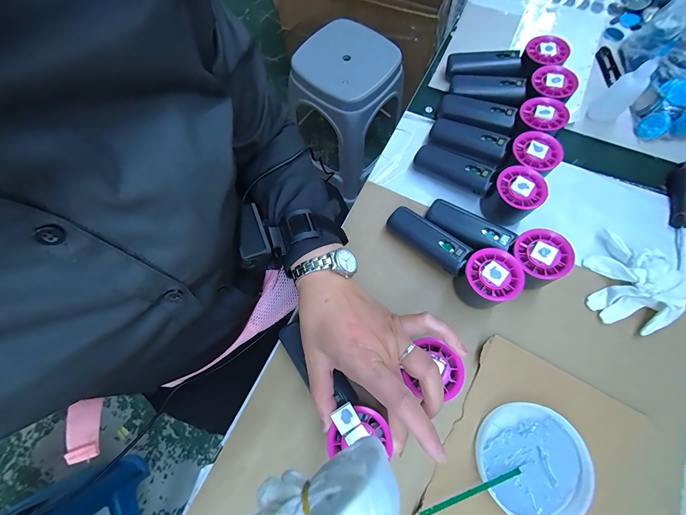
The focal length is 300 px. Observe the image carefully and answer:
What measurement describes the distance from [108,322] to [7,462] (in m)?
1.313

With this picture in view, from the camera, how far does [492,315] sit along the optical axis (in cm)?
34.0

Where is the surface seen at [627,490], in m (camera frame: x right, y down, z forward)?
(0.271, 0.221, 0.285)

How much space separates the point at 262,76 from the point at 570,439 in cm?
45.8

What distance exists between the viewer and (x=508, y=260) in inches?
12.42

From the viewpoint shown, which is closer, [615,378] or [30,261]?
[30,261]

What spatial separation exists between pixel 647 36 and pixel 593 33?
0.088 meters

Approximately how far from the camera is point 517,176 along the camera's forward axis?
35.0cm

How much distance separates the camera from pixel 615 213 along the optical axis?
1.289 feet

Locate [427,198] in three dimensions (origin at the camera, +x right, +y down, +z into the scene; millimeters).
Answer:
(113, -78, 400)

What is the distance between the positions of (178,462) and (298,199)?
1.049 metres

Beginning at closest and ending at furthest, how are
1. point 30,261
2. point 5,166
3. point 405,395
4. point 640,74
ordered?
point 5,166 < point 30,261 < point 405,395 < point 640,74

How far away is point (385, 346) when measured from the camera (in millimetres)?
245

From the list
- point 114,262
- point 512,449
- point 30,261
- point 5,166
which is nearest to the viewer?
point 5,166

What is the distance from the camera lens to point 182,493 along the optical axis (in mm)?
904

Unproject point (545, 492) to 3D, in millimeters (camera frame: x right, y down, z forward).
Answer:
(192, 223, 284)

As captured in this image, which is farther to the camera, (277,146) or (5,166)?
(277,146)

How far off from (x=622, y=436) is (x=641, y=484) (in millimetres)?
40

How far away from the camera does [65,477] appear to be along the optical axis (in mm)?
894

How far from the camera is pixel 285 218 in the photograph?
30.0cm

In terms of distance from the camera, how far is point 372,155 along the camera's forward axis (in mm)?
1339

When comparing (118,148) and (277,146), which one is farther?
(277,146)

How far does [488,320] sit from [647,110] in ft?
1.287
